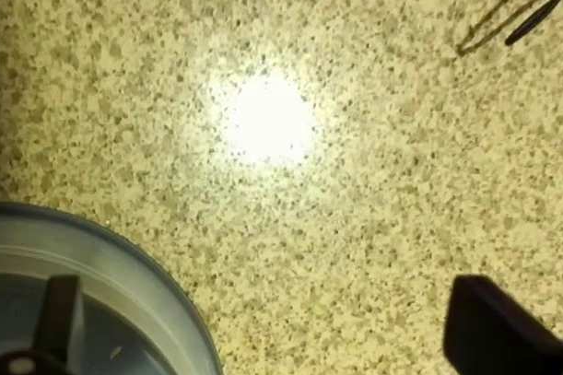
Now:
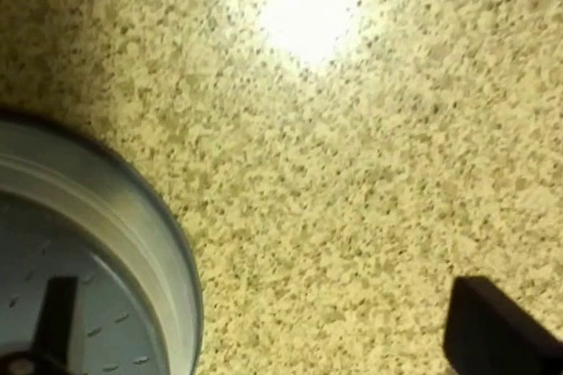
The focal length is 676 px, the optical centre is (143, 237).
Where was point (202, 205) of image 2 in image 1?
[210, 279]
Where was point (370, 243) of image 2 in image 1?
[379, 298]
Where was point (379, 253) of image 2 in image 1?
[388, 307]
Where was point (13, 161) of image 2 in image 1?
[27, 249]
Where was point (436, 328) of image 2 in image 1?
out of view
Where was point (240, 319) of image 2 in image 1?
out of view
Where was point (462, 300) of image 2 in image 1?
on the gripper
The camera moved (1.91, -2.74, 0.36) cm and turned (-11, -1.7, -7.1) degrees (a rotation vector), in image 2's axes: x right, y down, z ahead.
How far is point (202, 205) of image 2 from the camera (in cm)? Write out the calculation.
Same point in image 1: (210, 279)
Lens distortion: small
With the camera's turn undone = (210, 279) rotated by (11, 1.7, 7.1) degrees = (233, 158)
Disparity in y = 158 - 205 = -47 px
Pixels from centre = 158 - 237 = -79 px
Depth = (focal length · move down - pixels from centre · move ahead) / disparity = (676 · (-2.74) - (-79) · 0.36) / (-47) = (-1852.24 - (-28.44)) / (-47) = -1823.8 / (-47) = 38.8 cm
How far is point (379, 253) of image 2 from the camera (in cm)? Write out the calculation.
Same point in image 1: (388, 307)
Lens distortion: small
With the camera's turn undone = (388, 307) rotated by (11, 1.7, 7.1) degrees = (407, 208)
Disparity in y = 208 - 253 = -45 px
Pixels from centre = 208 - 237 = -29 px
Depth = (focal length · move down - pixels from centre · move ahead) / disparity = (676 · (-2.74) - (-29) · 0.36) / (-45) = (-1852.24 - (-10.44)) / (-45) = -1841.8 / (-45) = 40.9 cm
